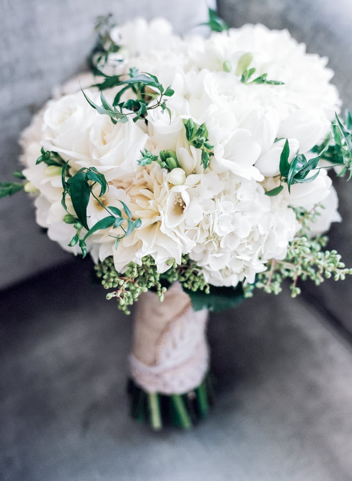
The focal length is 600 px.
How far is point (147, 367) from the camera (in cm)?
70.1
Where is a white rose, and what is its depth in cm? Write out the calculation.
Location: (115, 143)
Edge pixels: (89, 135), (140, 150)
Size in the image = √((140 - 89)² + (150 - 135)²) = 53 px
True size ≈ 4.2 cm
Distance from the camera = focal length · true size / size in the image = 600 · 4.2 / 53 = 47.5 cm
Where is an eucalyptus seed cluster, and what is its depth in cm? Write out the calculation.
Location: (147, 279)
Edge pixels: (101, 282), (202, 275)
Size in the image = √((202 - 101)² + (282 - 275)²) = 101 px
True size ≈ 8.7 cm
Distance from the camera = focal length · true size / size in the image = 600 · 8.7 / 101 = 51.7 cm
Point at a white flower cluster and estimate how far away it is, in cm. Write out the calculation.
Location: (194, 189)
Edge pixels: (38, 191), (338, 110)
Size in the image = √((338 - 38)² + (191 - 110)²) = 311 px
True size ≈ 25.2 cm
Distance from the camera = focal length · true size / size in the image = 600 · 25.2 / 311 = 48.6 cm
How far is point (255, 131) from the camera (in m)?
0.468
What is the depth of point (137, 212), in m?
0.473
